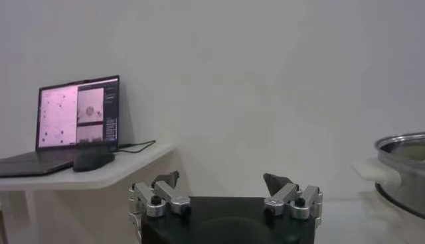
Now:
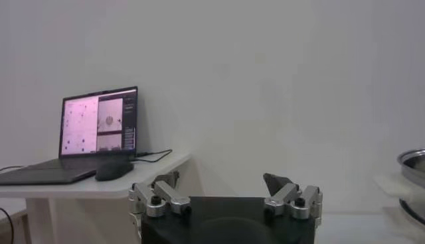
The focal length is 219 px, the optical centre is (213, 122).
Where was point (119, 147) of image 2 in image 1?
[101, 138]
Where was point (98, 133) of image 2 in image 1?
[78, 124]
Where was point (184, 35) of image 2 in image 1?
[167, 22]
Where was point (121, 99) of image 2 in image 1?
[102, 89]
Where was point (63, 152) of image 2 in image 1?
[40, 145]
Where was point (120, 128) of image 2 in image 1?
[101, 119]
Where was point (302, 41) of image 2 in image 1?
[286, 30]
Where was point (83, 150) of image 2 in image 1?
[62, 142]
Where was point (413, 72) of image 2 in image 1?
[391, 63]
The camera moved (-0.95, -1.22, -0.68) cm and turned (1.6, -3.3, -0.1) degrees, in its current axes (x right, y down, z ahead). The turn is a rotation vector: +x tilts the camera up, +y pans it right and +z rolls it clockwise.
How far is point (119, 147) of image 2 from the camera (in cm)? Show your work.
In image 1: (101, 138)
Lens distortion: small
Corrected for the turn = (101, 138) rotated by (-1.6, 3.3, 0.1) degrees = (116, 143)
Parallax in y = 143 − 147 = -4 px, too small to triangulate
Depth ≈ 77.2 cm
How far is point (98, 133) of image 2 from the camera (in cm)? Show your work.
In image 1: (78, 124)
Lens distortion: small
Corrected for the turn = (78, 124) rotated by (-1.6, 3.3, 0.1) degrees = (95, 130)
Parallax in x = 95 − 98 = -3 px, too small to triangulate
Depth ≈ 81.1 cm
